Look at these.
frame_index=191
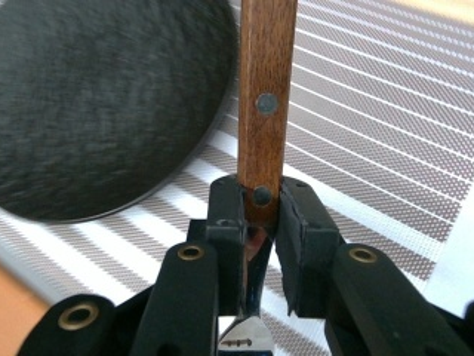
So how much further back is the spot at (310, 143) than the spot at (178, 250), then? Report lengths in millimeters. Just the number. 130
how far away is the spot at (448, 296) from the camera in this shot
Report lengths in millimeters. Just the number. 167
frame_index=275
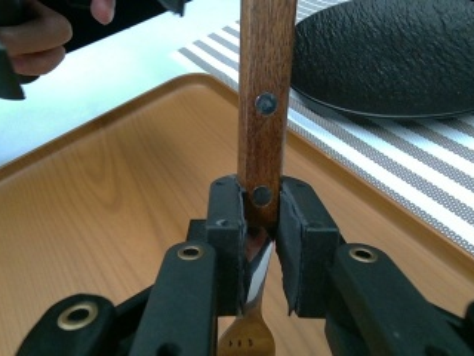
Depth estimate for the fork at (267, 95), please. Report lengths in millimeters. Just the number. 78
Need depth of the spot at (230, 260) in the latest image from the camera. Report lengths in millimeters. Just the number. 75
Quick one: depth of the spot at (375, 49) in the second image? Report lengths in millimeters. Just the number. 316
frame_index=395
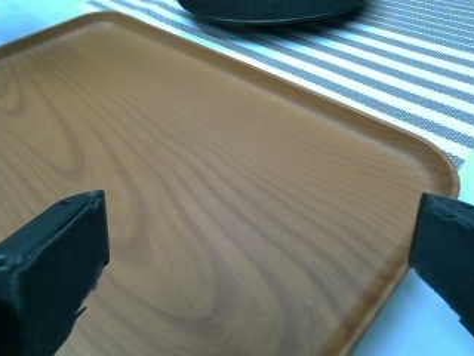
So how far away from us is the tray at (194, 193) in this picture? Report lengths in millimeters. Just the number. 175
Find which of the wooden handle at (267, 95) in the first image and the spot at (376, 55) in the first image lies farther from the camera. spot at (376, 55) in the first image
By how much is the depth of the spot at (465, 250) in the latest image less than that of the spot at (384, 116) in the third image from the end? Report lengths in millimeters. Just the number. 125
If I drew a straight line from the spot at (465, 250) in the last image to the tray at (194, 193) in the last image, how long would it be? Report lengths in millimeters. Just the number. 126
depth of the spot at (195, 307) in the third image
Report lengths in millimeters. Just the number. 133
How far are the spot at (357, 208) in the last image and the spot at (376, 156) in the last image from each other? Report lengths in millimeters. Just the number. 40
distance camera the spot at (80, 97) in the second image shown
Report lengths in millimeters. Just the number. 365
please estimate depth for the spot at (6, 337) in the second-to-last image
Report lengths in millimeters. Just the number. 188
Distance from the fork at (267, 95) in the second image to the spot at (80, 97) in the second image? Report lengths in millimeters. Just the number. 352
